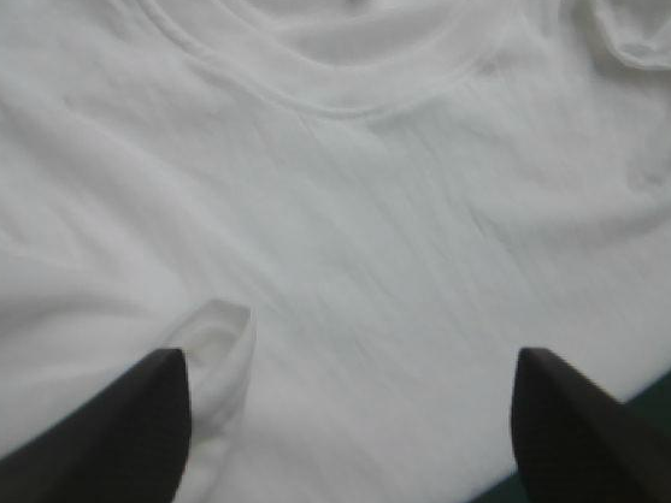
Input: I wonder if the spot at [17, 401] is further away from the camera than the collar at pixel [331, 95].
Output: no
Input: From this vantage point, how far off is the spot at [451, 217]? Roughly is fine.
Output: Approximately 26 cm.
Input: How far away does the spot at [330, 101] sit from the point where this was shot? Roughly is fine.
Output: The depth is 24 cm.
Input: Is the spot at [231, 42] set back farther from the camera than the spot at [506, 181]?
Output: no
